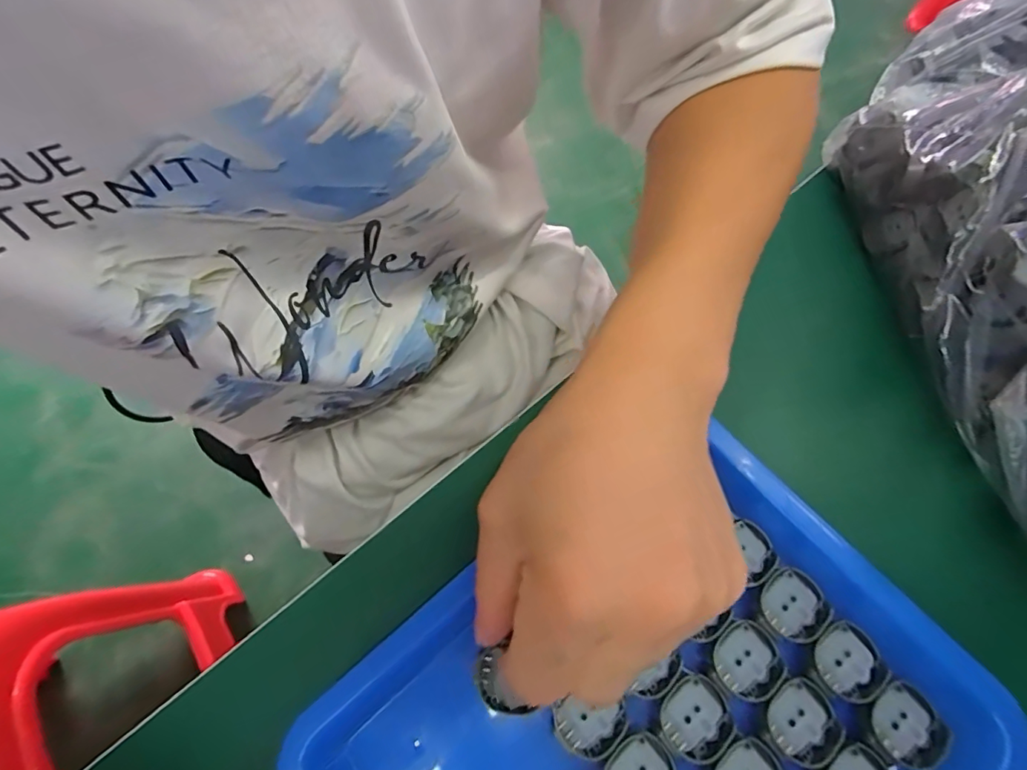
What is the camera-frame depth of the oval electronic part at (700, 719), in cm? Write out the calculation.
Edge pixels: (696, 674), (696, 764)
Physical size parallel to the image plane ≈ 3.4 cm
Size in pixels = 764 - 674 = 90 px
Focal length ≈ 490 px
Depth = focal length * physical size / size in pixels = 490 * 3.4 / 90 = 18.5 cm
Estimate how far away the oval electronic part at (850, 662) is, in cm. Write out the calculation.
Edge pixels: (821, 635), (878, 692)
Physical size parallel to the image plane ≈ 3.1 cm
Size in pixels = sqrt((878 - 821)^2 + (692 - 635)^2) = 81 px
Depth = focal length * physical size / size in pixels = 490 * 3.1 / 81 = 18.8 cm
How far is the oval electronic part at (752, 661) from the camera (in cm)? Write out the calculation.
Edge pixels: (719, 638), (777, 685)
Physical size parallel to the image plane ≈ 2.9 cm
Size in pixels = sqrt((777 - 719)^2 + (685 - 638)^2) = 75 px
Depth = focal length * physical size / size in pixels = 490 * 2.9 / 75 = 18.9 cm
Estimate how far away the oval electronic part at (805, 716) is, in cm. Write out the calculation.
Edge pixels: (773, 696), (833, 757)
Physical size parallel to the image plane ≈ 3.2 cm
Size in pixels = sqrt((833 - 773)^2 + (757 - 696)^2) = 86 px
Depth = focal length * physical size / size in pixels = 490 * 3.2 / 86 = 18.2 cm
